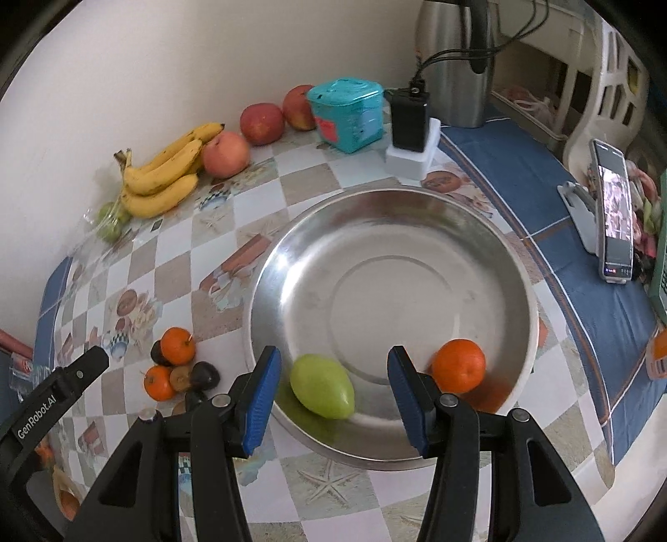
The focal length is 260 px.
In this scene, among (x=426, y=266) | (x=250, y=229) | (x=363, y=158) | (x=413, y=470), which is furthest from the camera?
(x=363, y=158)

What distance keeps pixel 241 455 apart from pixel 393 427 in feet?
0.453

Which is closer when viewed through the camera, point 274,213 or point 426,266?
point 426,266

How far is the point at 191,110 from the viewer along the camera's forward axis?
0.320 meters

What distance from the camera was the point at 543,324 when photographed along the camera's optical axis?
0.171 meters

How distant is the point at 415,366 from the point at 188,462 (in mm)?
229

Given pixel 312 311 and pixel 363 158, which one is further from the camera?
pixel 363 158

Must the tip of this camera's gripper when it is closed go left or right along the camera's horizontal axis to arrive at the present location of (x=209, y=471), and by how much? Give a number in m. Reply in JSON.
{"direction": "left", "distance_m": 0.031}

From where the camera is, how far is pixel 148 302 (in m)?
0.263

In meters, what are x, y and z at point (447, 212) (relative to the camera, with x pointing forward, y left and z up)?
(0.210, -0.105, 0.068)

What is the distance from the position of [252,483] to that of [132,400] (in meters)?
0.179

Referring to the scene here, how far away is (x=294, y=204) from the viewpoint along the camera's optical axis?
0.277 m

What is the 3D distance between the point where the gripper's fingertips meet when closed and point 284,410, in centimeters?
6.6

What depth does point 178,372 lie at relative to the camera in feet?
0.636

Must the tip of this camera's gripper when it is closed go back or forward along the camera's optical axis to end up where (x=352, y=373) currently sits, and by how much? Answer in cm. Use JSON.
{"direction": "forward", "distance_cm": 6.2}

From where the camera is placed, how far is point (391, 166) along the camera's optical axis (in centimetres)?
26.9

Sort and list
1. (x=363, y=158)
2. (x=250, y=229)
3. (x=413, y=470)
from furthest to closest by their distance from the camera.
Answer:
(x=363, y=158), (x=250, y=229), (x=413, y=470)

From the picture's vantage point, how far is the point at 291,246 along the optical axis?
0.225 meters

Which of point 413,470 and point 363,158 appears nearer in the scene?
point 413,470

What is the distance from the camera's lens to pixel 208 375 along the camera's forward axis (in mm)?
195

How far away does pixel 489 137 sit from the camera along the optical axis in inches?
11.30

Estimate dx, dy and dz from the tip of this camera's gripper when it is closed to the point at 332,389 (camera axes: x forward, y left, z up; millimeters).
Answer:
(30, 1, -31)

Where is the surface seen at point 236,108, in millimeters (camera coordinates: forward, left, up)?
(349, 171, 317)

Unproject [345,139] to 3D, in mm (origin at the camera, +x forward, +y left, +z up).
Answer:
(284, -17, 186)

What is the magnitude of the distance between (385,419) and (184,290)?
24.6cm

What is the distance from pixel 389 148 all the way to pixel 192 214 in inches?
10.77

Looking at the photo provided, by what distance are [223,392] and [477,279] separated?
0.248 metres
